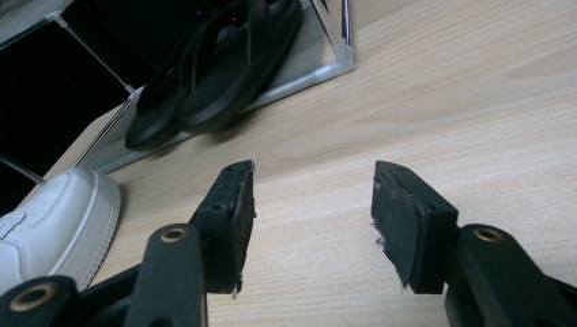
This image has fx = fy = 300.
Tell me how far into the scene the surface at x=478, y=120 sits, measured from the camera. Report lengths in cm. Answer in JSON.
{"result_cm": 15.1}
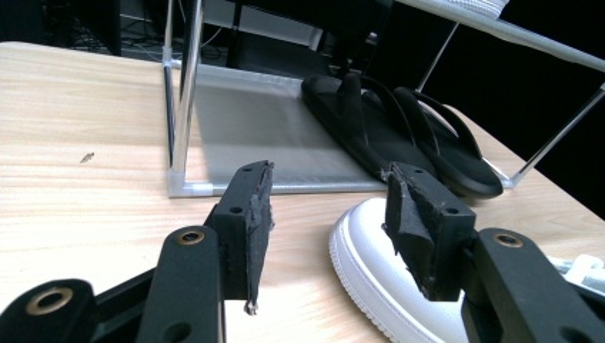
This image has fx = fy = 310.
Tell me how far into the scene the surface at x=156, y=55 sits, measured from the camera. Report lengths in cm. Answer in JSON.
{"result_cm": 180.0}
